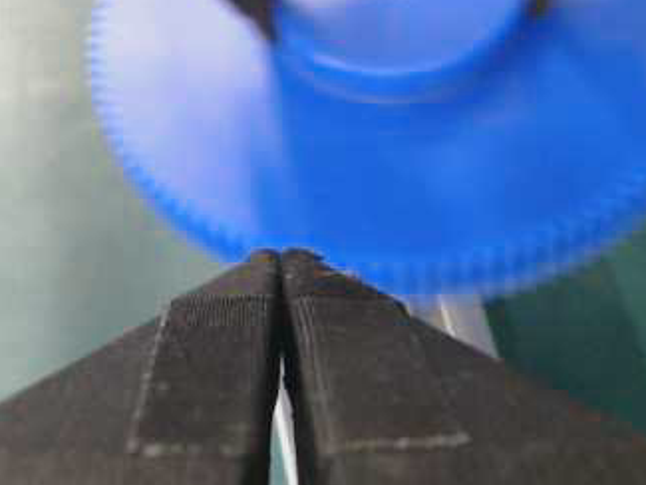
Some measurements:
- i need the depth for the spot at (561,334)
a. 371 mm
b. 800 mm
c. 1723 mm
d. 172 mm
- a
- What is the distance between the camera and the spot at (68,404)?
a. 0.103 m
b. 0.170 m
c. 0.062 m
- a
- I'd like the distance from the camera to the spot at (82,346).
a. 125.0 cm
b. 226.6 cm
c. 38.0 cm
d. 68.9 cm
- c
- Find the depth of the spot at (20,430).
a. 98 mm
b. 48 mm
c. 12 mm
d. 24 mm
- a
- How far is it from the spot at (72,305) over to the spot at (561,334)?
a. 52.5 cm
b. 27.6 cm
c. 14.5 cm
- c
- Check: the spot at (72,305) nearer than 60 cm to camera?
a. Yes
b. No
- a
